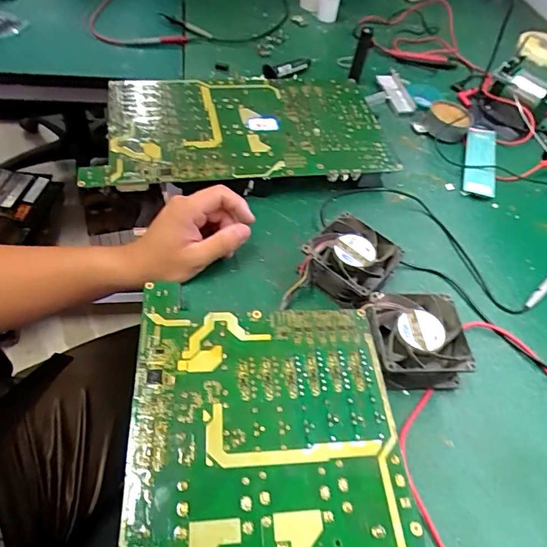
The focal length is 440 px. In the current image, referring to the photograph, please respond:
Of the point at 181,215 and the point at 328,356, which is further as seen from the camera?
the point at 181,215

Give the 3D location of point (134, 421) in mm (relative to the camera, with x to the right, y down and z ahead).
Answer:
(-101, 107, 319)

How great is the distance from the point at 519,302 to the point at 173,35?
646mm

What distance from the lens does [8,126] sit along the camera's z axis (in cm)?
160.6

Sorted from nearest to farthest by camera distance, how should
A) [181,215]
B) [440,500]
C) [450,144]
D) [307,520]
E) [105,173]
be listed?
[307,520] < [440,500] < [181,215] < [105,173] < [450,144]

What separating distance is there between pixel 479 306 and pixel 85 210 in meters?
1.051

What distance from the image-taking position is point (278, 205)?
1.714 ft

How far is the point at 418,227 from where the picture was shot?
53.4 centimetres

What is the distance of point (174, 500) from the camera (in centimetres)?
29.2

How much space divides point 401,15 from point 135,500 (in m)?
0.944

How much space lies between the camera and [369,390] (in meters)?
0.355

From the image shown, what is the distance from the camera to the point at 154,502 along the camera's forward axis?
289mm

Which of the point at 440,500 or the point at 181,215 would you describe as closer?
the point at 440,500

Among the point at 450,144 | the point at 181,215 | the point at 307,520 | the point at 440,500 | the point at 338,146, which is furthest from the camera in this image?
the point at 450,144

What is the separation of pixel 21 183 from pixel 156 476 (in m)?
0.971

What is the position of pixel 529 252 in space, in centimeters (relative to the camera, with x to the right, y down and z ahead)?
(30.7, -2.5, 52.9)

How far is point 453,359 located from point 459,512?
4.67 inches

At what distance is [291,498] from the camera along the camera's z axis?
301 millimetres

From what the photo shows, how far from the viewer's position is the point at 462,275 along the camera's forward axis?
0.494m

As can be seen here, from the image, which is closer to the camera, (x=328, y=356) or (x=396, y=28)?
(x=328, y=356)

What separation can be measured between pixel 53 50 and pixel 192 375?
60.3 centimetres

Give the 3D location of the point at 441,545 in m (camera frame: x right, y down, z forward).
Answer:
(0.125, 0.203, 0.330)

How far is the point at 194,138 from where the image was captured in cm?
52.3
